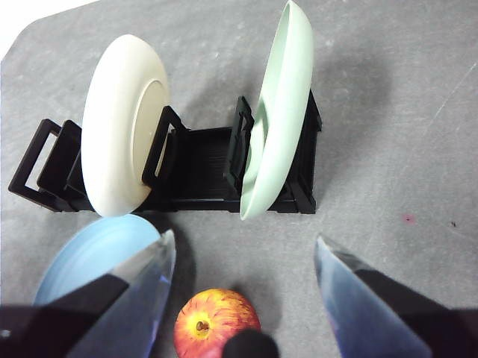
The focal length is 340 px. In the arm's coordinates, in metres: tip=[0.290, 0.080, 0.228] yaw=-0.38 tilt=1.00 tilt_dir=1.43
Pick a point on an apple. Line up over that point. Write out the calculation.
Apple: at (216, 313)
Going straight down, the gripper lands at: (325, 333)
Gap right in the image ≈ -0.079 m
Gap up in the image ≈ 0.008 m
Image right, in the arm's axes = (cos(yaw), sin(yaw)) = (cos(-0.38), sin(-0.38)) = (0.929, -0.371)
Image up, in the arm's axes = (-sin(yaw), cos(yaw)) = (0.371, 0.929)
Move = gap right × image right + gap up × image up = -0.079 × (0.929, -0.371) + 0.008 × (0.371, 0.929) = (-0.070, 0.037) m
New position = tip + move = (0.290, 0.080) + (-0.070, 0.037) = (0.220, 0.117) m
Distance to move = √((-0.070)² + 0.037²) = 0.079 m
Lined up before the move (within 0.02 m)? 0.079 ≥ 0.02, so no
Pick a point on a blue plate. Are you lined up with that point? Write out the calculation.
Blue plate: at (108, 242)
Going straight down, the gripper lands at: (325, 333)
Gap right in the image ≈ -0.263 m
Gap up in the image ≈ 0.118 m
Image right, in the arm's axes = (cos(yaw), sin(yaw)) = (cos(-0.38), sin(-0.38)) = (0.929, -0.371)
Image up, in the arm's axes = (-sin(yaw), cos(yaw)) = (0.371, 0.929)
Move = gap right × image right + gap up × image up = -0.263 × (0.929, -0.371) + 0.118 × (0.371, 0.929) = (-0.201, 0.207) m
New position = tip + move = (0.290, 0.080) + (-0.201, 0.207) = (0.089, 0.287) m
Distance to move = √((-0.201)² + 0.207²) = 0.289 m
Lined up (within 0.02 m)? 0.289 ≥ 0.02, so no
